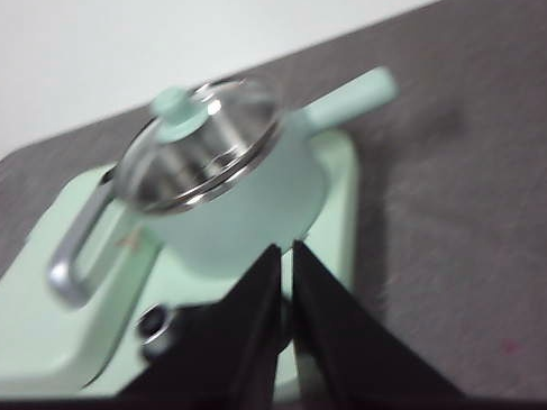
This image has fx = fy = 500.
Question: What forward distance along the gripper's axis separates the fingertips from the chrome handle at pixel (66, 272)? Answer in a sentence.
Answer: Depth-wise, along the approach, the chrome handle at pixel (66, 272) lies in front of the fingers by 22.8 centimeters.

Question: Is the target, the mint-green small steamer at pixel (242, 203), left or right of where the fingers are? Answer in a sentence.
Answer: With respect to the fingers, the mint-green small steamer at pixel (242, 203) is located on the left.

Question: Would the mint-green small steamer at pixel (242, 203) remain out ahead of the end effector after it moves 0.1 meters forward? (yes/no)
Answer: Yes

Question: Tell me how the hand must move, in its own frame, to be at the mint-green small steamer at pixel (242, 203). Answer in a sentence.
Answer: The hand-frame displacement from the fingertips to the mint-green small steamer at pixel (242, 203) is 3.1 centimeters left, 10.2 centimeters down and 21.5 centimeters forward.

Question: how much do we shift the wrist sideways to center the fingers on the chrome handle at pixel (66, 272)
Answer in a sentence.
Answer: Relative to the jaws, the side-to-side position of the chrome handle at pixel (66, 272) is 17.0 centimeters left.

